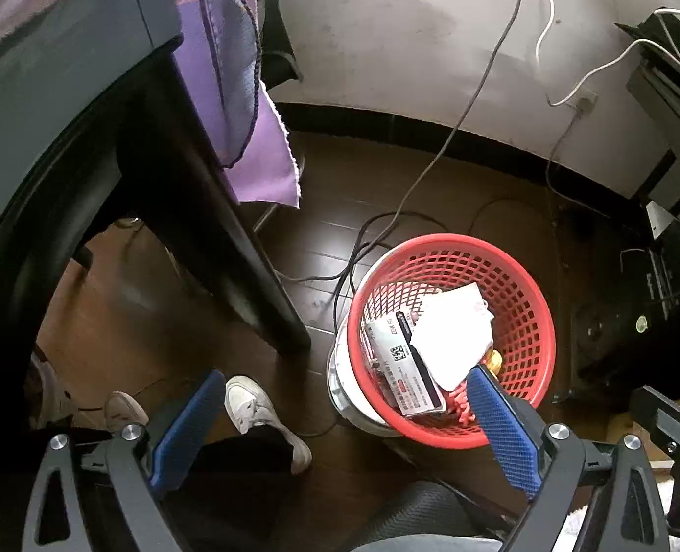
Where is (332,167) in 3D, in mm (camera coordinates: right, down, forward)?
(-26, -351, 930)

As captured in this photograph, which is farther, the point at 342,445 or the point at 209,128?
the point at 342,445

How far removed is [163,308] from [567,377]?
110.5 centimetres

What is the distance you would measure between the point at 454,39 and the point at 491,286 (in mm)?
707

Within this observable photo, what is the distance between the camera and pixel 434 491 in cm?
19.8

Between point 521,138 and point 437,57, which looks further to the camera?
point 521,138

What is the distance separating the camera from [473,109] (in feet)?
2.462

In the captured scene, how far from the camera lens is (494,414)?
0.082 meters

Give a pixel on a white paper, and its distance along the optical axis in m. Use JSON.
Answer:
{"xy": [448, 337], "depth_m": 0.271}

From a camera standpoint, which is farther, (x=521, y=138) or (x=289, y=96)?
(x=289, y=96)

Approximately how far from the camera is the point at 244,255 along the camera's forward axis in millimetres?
313

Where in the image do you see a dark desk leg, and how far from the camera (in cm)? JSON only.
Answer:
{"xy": [228, 244], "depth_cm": 28.5}

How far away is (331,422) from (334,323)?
232 millimetres

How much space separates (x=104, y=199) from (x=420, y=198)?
0.835 m

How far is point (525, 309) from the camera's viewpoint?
277 mm

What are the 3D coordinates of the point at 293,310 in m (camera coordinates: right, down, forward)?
(-0.082, 0.060, 0.519)

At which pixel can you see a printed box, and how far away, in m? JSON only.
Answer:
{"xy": [404, 372], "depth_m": 0.265}

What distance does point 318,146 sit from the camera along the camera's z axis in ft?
3.220

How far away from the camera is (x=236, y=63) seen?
135mm

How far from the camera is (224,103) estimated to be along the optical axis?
0.166m

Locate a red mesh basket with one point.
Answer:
(531, 308)
